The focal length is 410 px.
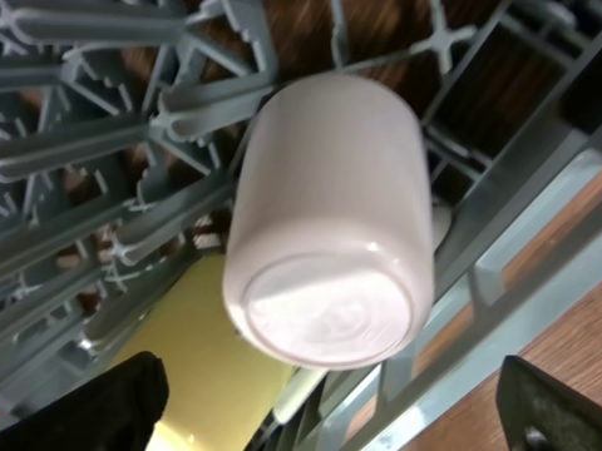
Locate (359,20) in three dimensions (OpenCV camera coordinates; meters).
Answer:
(0.025, -0.087, 0.170)

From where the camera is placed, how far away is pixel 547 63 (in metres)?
0.154

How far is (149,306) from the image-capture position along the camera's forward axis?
0.190m

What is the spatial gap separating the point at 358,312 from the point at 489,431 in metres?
0.191

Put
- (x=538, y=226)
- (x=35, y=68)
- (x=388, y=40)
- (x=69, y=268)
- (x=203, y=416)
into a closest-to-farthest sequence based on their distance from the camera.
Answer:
(x=538, y=226)
(x=203, y=416)
(x=388, y=40)
(x=35, y=68)
(x=69, y=268)

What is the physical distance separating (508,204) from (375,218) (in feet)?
0.181

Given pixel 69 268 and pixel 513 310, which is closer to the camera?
pixel 513 310

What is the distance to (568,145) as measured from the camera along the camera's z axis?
0.116 metres

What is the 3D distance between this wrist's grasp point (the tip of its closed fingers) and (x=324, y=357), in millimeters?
31

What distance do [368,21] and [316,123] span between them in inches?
2.82

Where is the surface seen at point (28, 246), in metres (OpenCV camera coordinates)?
(-0.121, 0.009, 0.188)

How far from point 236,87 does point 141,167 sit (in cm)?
10.7

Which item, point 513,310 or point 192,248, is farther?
point 192,248

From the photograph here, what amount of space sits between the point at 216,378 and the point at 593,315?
0.601ft

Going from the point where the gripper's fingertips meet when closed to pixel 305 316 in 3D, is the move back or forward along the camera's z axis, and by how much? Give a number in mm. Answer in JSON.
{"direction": "forward", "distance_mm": 24}

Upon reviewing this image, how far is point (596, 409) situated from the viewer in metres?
0.064

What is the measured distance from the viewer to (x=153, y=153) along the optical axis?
21.7 centimetres

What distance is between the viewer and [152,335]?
0.164m

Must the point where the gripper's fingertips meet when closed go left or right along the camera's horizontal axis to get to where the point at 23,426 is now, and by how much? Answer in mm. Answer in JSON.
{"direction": "left", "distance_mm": 47}

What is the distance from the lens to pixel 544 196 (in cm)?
11.7

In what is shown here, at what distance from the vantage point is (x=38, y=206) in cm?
25.0

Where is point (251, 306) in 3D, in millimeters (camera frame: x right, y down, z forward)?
(-14, 24, 120)

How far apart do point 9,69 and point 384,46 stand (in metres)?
0.169

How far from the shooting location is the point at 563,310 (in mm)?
95

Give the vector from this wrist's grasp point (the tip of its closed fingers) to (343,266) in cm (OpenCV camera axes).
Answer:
(0.5, -2.4, 1.4)

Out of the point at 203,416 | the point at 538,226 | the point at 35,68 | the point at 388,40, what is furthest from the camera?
the point at 35,68

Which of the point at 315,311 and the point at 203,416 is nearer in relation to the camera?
the point at 315,311
